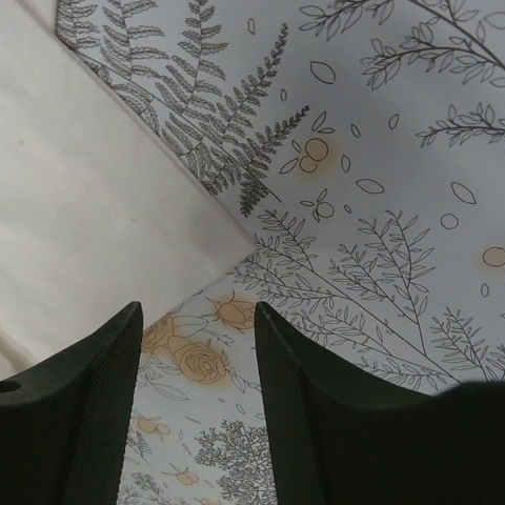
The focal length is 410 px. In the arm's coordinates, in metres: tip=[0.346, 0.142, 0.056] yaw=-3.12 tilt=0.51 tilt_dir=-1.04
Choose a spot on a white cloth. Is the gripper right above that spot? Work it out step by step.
White cloth: pixel (26, 210)
Where the gripper would land: (224, 261)
Offset right in the picture ≈ -0.101 m
Offset up in the picture ≈ 0.015 m
Picture right, in the arm's axes = (cos(yaw), sin(yaw)) = (cos(-3.12), sin(-3.12)) = (-1.000, -0.022)
Picture up, in the arm's axes = (-sin(yaw), cos(yaw)) = (0.022, -1.000)
Move = offset right * picture right + offset up * picture up = -0.101 * (-1.000, -0.022) + 0.015 * (0.022, -1.000) = (0.101, -0.013) m
Target = tip + move = (0.346, 0.142) + (0.101, -0.013) = (0.447, 0.129) m
Length of the move = sqrt(0.101^2 + (-0.013)^2) = 0.102 m
Lined up (within 0.02 m)? 0.102 >= 0.02, so no
